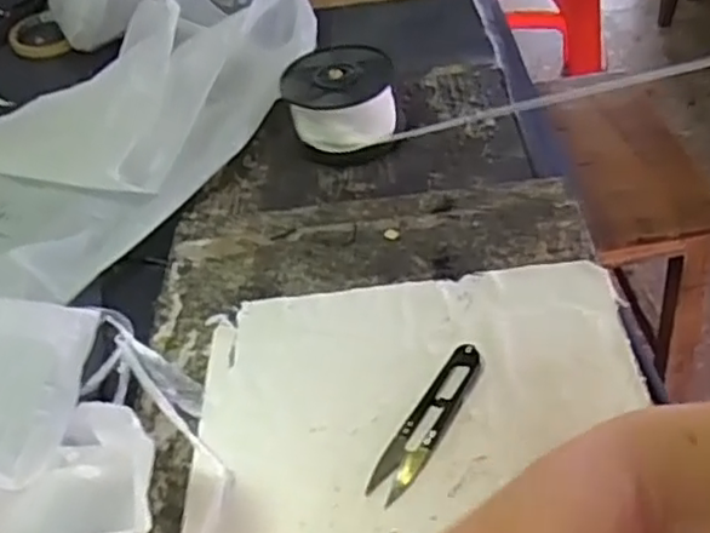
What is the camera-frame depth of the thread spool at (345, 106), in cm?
66.6
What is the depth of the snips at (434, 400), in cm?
44.5
